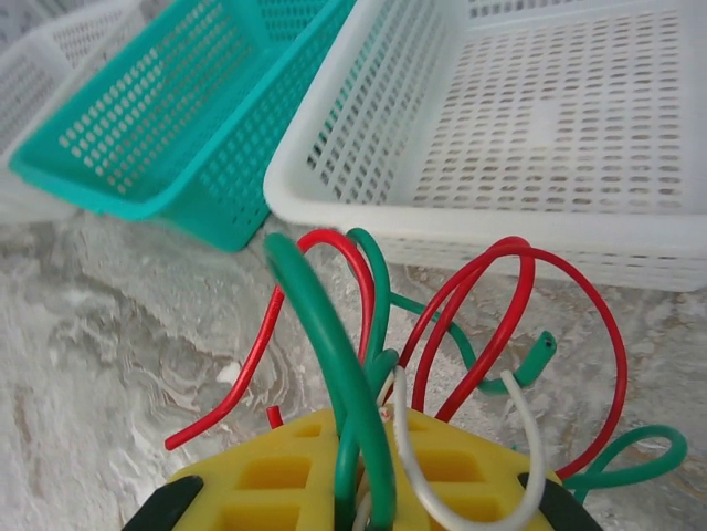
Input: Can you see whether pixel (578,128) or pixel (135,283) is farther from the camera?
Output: pixel (135,283)
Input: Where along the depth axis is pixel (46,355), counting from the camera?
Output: 39.2 centimetres
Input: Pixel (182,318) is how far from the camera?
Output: 35.7 centimetres
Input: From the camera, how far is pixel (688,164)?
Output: 26.5 centimetres
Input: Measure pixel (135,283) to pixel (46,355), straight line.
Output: 10.1 centimetres
